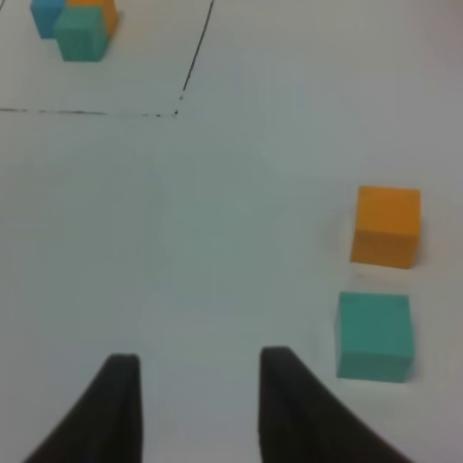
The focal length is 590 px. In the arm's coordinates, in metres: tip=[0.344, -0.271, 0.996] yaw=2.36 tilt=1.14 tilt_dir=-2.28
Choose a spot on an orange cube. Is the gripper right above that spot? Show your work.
Orange cube: pixel (386, 225)
Going straight down, the gripper lands: below the image
Offset right in the image ~ 0.119 m
Offset up in the image ~ 0.202 m
Image right, in the arm's axes = (cos(yaw), sin(yaw)) = (cos(2.36), sin(2.36)) = (-0.710, 0.704)
Image up, in the arm's axes = (-sin(yaw), cos(yaw)) = (-0.704, -0.710)
Move = offset right * image right + offset up * image up = 0.119 * (-0.710, 0.704) + 0.202 * (-0.704, -0.710) = (-0.227, -0.060) m
Goal = tip + move = (0.344, -0.271) + (-0.227, -0.060) = (0.117, -0.331) m
Distance to move = sqrt((-0.227)**2 + (-0.060)**2) = 0.235 m
Lined up (within 0.02 m)? 0.235 >= 0.02, so no
